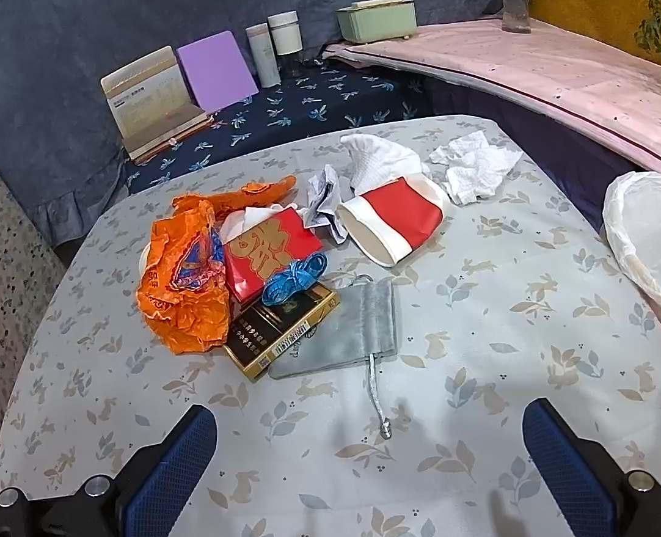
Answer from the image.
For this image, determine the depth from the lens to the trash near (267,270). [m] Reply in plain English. Its depth is about 0.314 m.
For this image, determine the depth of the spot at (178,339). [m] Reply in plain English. Its depth is about 0.295 m.
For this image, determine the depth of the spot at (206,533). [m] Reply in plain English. Its depth is about 0.187 m.
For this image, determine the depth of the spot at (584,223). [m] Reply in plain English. Its depth is about 0.306 m.
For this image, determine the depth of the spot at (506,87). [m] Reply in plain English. Its depth is about 0.522 m.
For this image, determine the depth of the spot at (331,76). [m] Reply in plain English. Its depth is about 0.925 m.
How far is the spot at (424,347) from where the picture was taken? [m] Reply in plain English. Close to 0.256 m.
